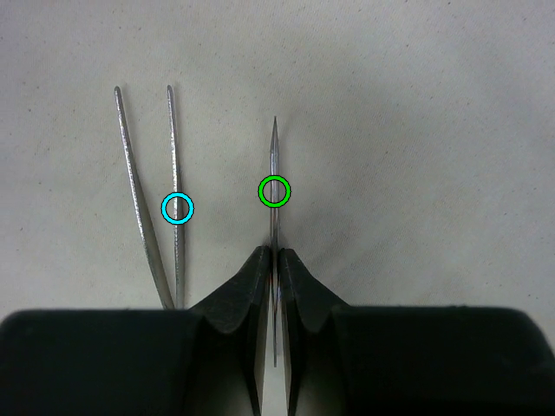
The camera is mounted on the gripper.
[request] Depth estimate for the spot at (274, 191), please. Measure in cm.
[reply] 13.3
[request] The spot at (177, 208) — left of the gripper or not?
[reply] Yes
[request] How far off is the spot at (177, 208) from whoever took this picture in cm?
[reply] 13.8
